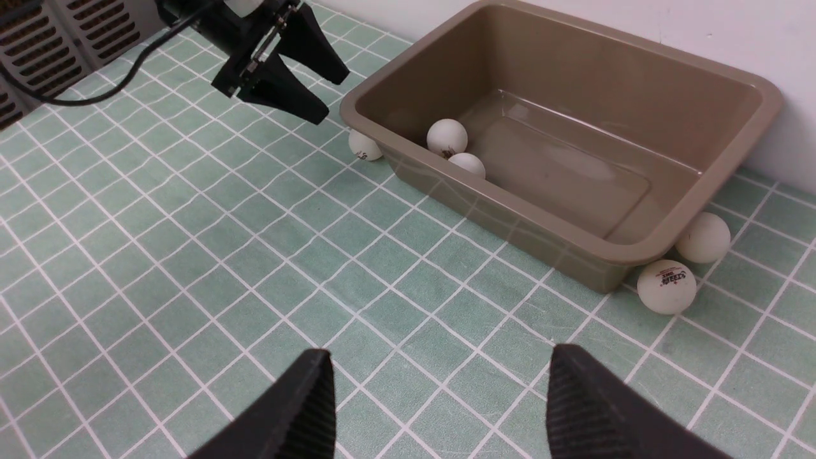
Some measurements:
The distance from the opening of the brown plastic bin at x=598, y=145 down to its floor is 9.2 cm.
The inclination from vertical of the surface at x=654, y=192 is 89 degrees.
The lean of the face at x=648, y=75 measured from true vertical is 6 degrees.
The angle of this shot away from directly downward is 42 degrees.
